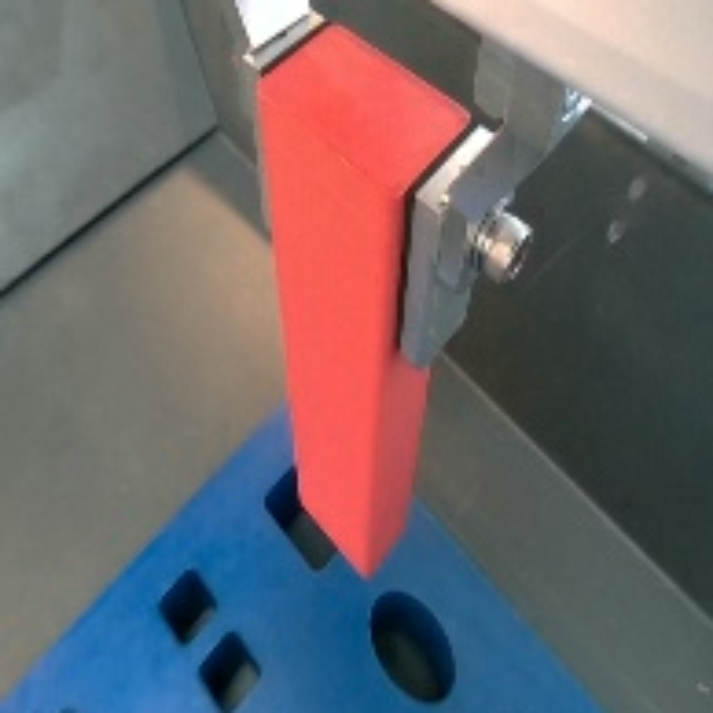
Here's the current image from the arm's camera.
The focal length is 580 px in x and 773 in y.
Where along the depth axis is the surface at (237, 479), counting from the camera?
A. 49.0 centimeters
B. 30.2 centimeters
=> B. 30.2 centimeters
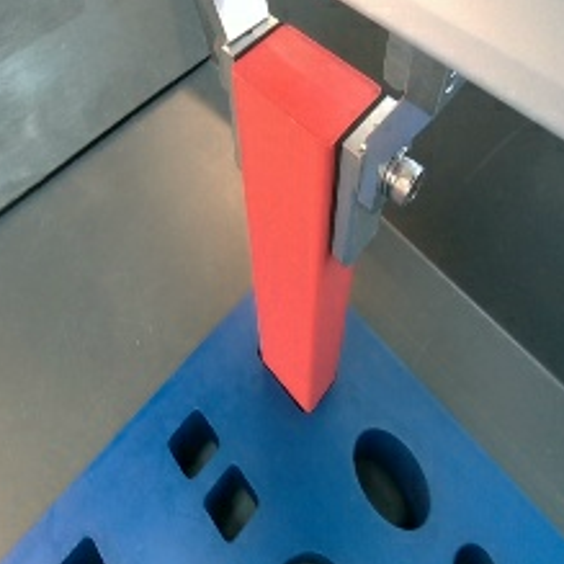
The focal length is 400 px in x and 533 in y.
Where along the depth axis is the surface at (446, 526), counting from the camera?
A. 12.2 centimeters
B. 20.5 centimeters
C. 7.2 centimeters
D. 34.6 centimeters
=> B. 20.5 centimeters
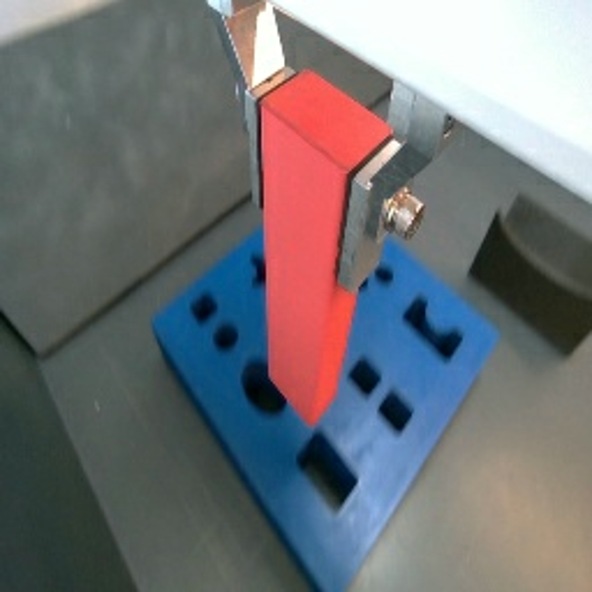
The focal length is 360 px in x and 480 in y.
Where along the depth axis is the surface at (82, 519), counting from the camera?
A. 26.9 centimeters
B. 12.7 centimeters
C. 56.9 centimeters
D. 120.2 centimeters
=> A. 26.9 centimeters
